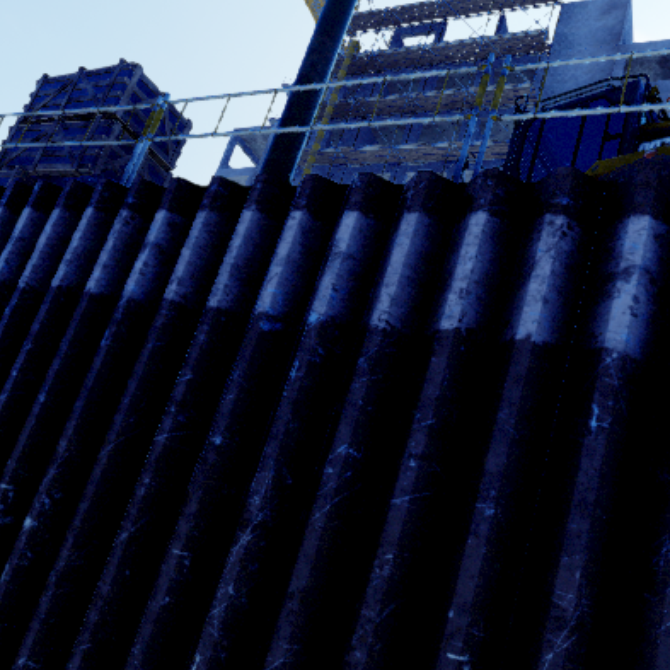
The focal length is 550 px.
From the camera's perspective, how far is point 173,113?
9189mm

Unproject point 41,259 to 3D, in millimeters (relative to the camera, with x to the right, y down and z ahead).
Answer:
(-2900, -700, 5922)

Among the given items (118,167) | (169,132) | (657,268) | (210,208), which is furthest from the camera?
(169,132)

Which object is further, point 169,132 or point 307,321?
point 169,132

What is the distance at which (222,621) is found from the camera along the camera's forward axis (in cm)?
331

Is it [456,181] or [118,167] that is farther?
[118,167]

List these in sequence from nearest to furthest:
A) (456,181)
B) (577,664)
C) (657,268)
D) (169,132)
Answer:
(577,664) < (657,268) < (456,181) < (169,132)

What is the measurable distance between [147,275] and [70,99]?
5.31m

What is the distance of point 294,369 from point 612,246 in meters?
2.22

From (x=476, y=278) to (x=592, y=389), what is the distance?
3.50 ft

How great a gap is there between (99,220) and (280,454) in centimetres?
346

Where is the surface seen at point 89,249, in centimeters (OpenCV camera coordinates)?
(-236, -78, 572)

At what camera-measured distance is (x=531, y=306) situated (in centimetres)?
328

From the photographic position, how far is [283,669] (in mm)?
3016

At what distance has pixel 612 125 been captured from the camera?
27.2 ft

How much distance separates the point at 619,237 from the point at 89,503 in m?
4.17

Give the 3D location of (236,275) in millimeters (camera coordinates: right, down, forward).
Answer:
(-775, -451, 4602)

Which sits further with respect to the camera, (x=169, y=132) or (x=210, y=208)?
(x=169, y=132)

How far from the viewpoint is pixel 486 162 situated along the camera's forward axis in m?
34.3

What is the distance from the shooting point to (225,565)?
3.47 metres

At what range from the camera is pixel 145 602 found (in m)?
3.79

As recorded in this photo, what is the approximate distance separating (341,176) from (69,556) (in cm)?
3745

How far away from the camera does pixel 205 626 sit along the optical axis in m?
3.34
